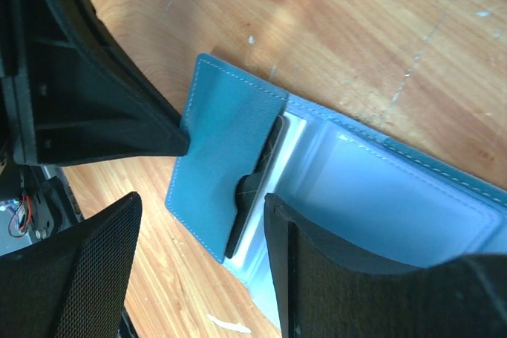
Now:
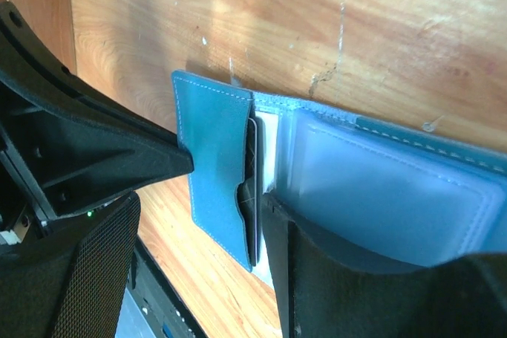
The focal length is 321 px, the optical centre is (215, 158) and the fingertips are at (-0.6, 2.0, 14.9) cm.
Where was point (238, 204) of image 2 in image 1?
[235, 194]
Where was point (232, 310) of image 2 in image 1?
[173, 294]
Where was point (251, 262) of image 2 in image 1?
[226, 254]
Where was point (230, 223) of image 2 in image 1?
[216, 212]
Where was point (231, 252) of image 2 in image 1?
[204, 241]
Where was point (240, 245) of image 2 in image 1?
[220, 236]
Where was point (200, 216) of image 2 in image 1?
[176, 201]
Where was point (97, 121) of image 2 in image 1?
[121, 79]
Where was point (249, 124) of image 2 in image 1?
[277, 121]
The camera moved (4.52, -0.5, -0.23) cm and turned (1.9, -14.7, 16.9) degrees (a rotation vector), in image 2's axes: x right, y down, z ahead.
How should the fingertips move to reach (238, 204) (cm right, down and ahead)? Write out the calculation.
Match in image 1: (235, 194)
Lens distortion: small
Corrected for the turn = (235, 194) rotated by (-1.9, 14.7, -16.9) degrees = (332, 187)
Shift in x = 332 − 238 = 94 px
Pixels from centre = 332 − 215 = 117 px
Depth = (focal length × move right − pixels from centre × move ahead) ÷ shift = (321 × 4.52 − 117 × (-0.23)) ÷ 94 = (1450.92 − (-26.91)) ÷ 94 = 1477.83 ÷ 94 = 15.7 cm
Right of the camera = (x − centre x) × depth ÷ focal length = (238 − 215) × 15.7 ÷ 321 = 1.1 cm
Down from the camera = (y − centre y) × depth ÷ focal length = (204 − 158) × 15.7 ÷ 321 = 2.2 cm
Offset = (right, down, depth) − fingertips = (1.1, 2.2, 15.7) − (-0.6, 2.0, 14.9) = (1.7, 0.2, 0.8) cm
Between the fingers? yes
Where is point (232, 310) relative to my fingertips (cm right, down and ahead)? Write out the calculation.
Match in image 1: (173, 294)
Lens distortion: small
Corrected for the turn = (173, 294) rotated by (-1.9, 14.7, -16.9) degrees = (299, 303)
Shift in x = 299 − 232 = 67 px
Pixels from centre = 299 − 215 = 84 px
Depth = (focal length × move right − pixels from centre × move ahead) ÷ shift = (321 × 4.52 − 84 × (-0.23)) ÷ 67 = (1450.92 − (-19.32)) ÷ 67 = 1470.24 ÷ 67 = 21.9 cm
Right of the camera = (x − centre x) × depth ÷ focal length = (232 − 215) × 21.9 ÷ 321 = 1.2 cm
Down from the camera = (y − centre y) × depth ÷ focal length = (310 − 158) × 21.9 ÷ 321 = 10.4 cm
Offset = (right, down, depth) − fingertips = (1.2, 10.4, 21.9) − (-0.6, 2.0, 14.9) = (1.8, 8.4, 7.0) cm
Between the fingers? no
